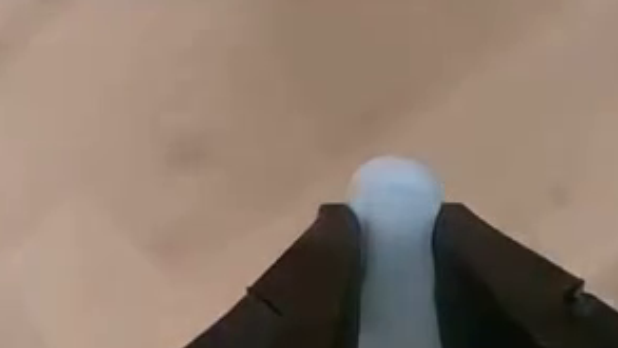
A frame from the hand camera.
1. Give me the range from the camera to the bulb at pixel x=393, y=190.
I'd estimate 100 millimetres.
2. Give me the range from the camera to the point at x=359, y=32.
I'd estimate 182 millimetres.
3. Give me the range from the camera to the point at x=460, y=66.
I'd estimate 188 millimetres.
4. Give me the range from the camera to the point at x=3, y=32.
I'd estimate 180 millimetres.
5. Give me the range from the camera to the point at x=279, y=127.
I'd estimate 196 millimetres.
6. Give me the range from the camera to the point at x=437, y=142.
I'd estimate 199 millimetres.
